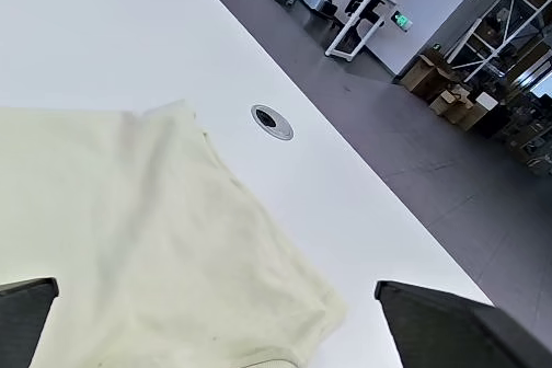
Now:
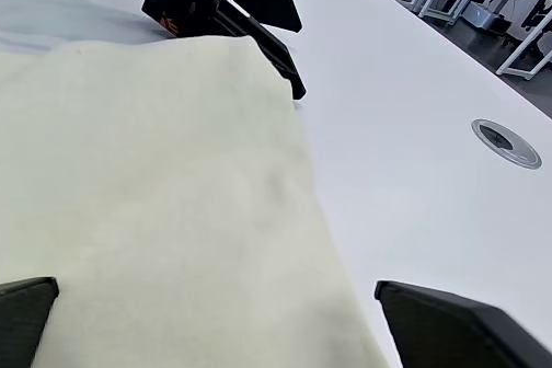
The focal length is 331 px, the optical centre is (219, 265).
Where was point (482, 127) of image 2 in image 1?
[257, 111]
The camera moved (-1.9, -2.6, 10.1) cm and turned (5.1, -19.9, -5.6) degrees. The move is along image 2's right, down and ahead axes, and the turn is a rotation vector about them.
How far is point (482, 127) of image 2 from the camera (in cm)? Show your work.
Same point in image 1: (257, 111)
Lens distortion: small
With the camera's turn undone = (257, 111) rotated by (-5.1, 19.9, 5.6) degrees = (395, 141)
Disparity in x = 395 - 482 = -87 px
Pixels from centre = 395 - 219 = 176 px
Depth = (focal length · move right - pixels from centre · move ahead) / disparity = (331 · (-1.9) - 176 · 10.1) / (-87) = (-628.9 - 1777.6) / (-87) = -2406.5 / (-87) = 27.7 cm
